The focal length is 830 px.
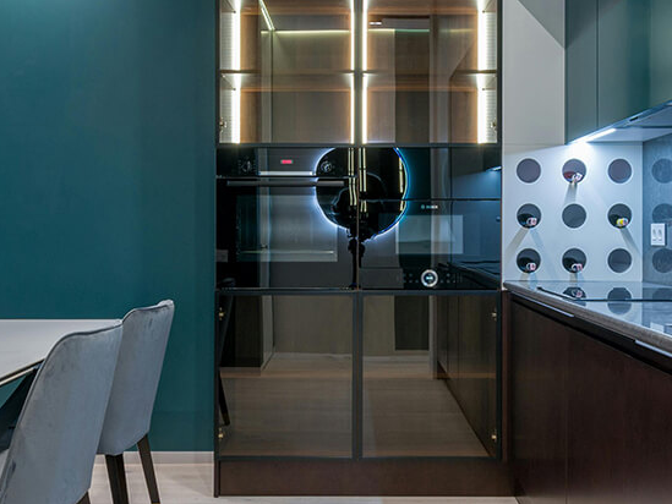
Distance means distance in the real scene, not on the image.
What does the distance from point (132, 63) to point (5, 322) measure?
1.34 m

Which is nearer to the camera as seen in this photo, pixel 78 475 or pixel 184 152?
pixel 78 475

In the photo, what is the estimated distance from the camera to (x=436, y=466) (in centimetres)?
351

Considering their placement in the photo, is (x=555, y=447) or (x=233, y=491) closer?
(x=555, y=447)

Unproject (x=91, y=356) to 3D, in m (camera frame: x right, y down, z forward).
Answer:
(-0.62, 0.27, 2.13)

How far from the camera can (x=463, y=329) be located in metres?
3.52

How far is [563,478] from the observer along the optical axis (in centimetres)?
259

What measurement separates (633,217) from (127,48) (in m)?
2.38

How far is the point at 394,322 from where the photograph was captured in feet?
11.5

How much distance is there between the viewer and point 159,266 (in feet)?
12.8

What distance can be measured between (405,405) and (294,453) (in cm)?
51

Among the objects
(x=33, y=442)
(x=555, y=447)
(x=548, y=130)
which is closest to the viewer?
(x=33, y=442)

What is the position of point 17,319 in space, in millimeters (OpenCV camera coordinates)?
(-1450, 307, 3800)

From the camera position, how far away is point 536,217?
3.49 meters

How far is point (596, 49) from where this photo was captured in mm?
3008

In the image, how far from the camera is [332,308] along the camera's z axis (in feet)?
11.5

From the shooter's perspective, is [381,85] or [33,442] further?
[381,85]

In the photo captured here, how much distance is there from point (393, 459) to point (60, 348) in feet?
6.01

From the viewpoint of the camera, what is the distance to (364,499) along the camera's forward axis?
3474 mm

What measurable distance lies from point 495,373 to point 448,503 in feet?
1.83

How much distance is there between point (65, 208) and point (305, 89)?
129 cm

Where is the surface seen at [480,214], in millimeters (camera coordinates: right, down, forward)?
(610, -160, 3525)

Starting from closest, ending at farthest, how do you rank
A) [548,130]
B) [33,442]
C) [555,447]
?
[33,442] → [555,447] → [548,130]
